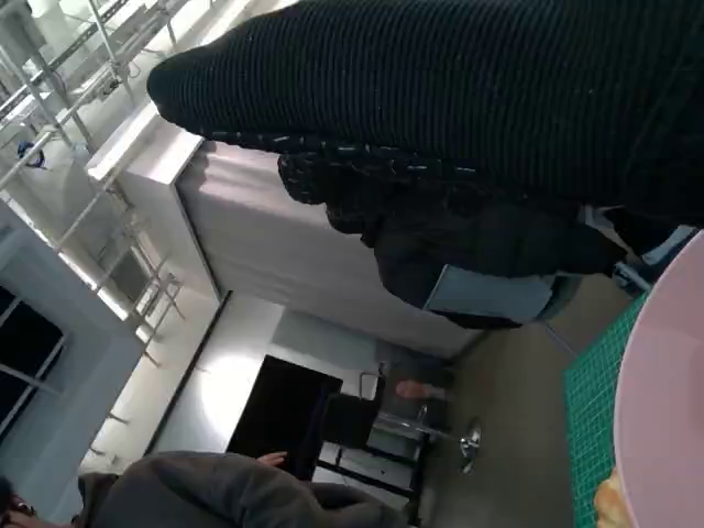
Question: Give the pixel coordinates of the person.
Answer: column 221, row 488

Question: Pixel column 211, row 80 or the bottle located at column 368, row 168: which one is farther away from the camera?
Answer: No bottle in this image

